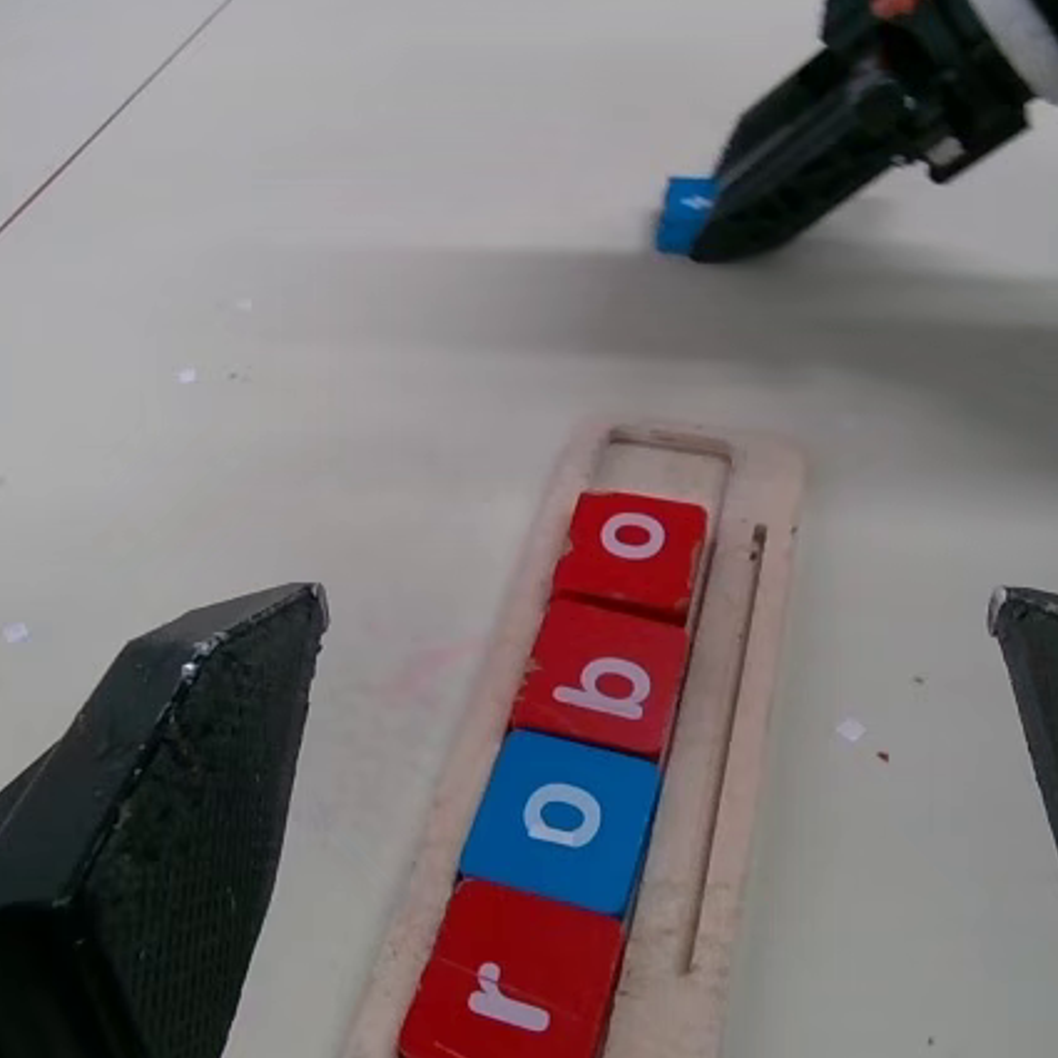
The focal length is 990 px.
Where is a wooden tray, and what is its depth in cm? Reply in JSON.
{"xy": [660, 1054], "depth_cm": 15.8}
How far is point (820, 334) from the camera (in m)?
0.28
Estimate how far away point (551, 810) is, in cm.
18.2
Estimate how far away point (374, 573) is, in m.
0.23
